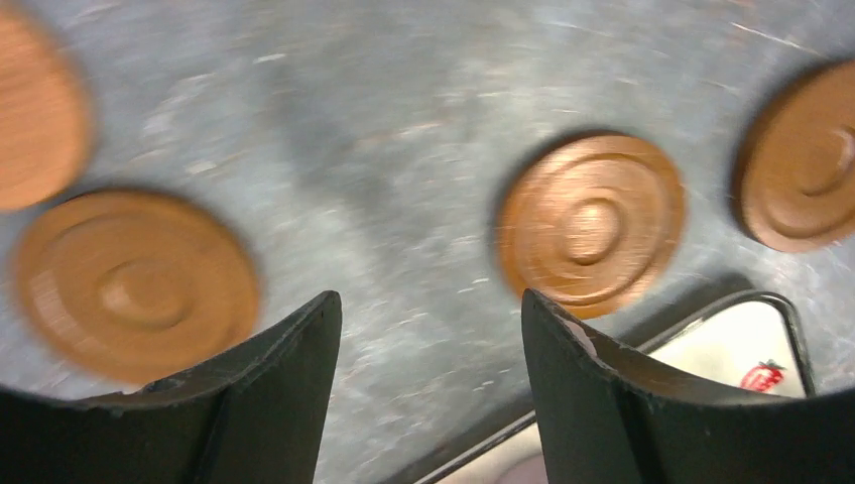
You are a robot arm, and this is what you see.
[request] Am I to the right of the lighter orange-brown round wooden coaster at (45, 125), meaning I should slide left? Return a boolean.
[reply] true
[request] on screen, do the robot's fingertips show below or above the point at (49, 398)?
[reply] above
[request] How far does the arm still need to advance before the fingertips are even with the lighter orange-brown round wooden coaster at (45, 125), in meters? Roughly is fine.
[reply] approximately 0.07 m
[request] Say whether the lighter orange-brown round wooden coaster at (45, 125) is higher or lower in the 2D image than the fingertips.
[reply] higher
